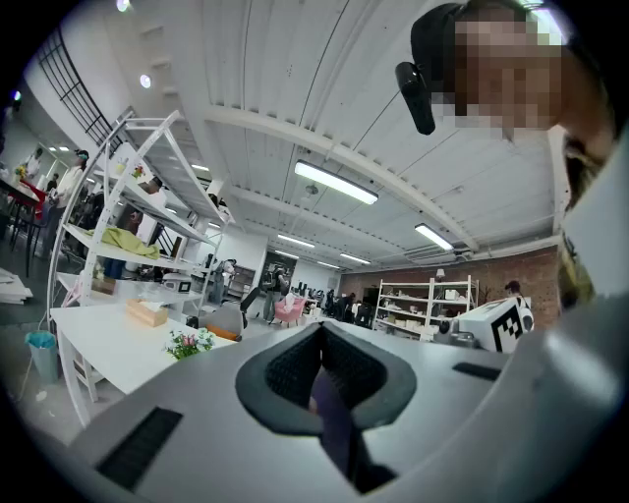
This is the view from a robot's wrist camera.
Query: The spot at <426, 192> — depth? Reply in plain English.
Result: The estimated depth of the spot at <426, 192> from the camera is 1.93 m.
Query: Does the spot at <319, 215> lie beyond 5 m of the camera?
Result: No.
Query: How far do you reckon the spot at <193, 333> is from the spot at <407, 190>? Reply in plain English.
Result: The vector from the spot at <193, 333> to the spot at <407, 190> has a length of 2.70 m.
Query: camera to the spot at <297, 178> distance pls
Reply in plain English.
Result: The distance from the camera to the spot at <297, 178> is 2.47 m.
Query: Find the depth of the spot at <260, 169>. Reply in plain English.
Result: The range from the camera to the spot at <260, 169> is 2.40 m.
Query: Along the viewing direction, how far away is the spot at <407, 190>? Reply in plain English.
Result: The distance from the camera to the spot at <407, 190> is 1.87 m.
